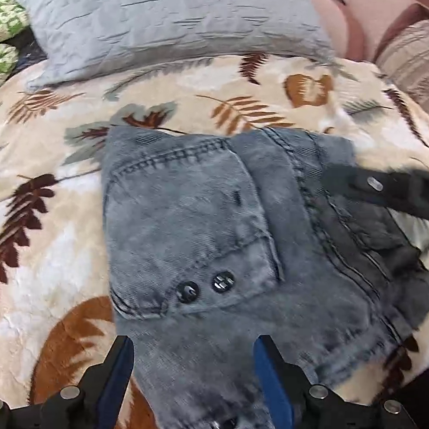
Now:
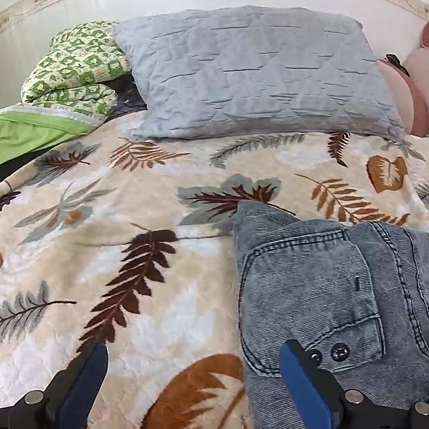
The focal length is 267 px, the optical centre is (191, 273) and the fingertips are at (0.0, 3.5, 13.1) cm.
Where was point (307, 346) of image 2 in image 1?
[177, 279]
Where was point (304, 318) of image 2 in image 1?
[168, 245]
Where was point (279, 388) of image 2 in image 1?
[146, 329]
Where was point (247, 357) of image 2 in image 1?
[112, 298]
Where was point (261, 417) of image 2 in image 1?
[134, 365]
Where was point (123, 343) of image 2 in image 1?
[6, 301]
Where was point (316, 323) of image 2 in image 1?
[186, 250]
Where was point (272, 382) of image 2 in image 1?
[139, 323]
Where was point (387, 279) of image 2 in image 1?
[280, 187]
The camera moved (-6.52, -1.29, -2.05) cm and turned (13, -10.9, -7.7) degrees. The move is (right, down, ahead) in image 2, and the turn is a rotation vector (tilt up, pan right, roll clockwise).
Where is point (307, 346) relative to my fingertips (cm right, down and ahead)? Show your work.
Same point in image 1: (177, 279)
Lens distortion: too large to triangulate
Depth by eye ≈ 17.7 cm
Right of the camera ≈ 8.5 cm
Down from the camera ≈ 5.4 cm
Offset = (right, down, depth) - fingertips = (8.5, 5.4, 17.7) - (0.0, 3.5, 13.1) = (8.5, 1.9, 4.6) cm
Would closing now pinch that exact spot? no
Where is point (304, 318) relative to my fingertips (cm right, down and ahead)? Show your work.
Same point in image 1: (168, 245)
Lens distortion: too large to triangulate
Depth by eye ≈ 18.3 cm
Right of the camera ≈ 8.3 cm
Down from the camera ≈ 3.3 cm
Offset = (right, down, depth) - fingertips = (8.3, 3.3, 18.3) - (0.0, 3.5, 13.1) = (8.3, -0.2, 5.2) cm
Would closing now pinch that exact spot? no
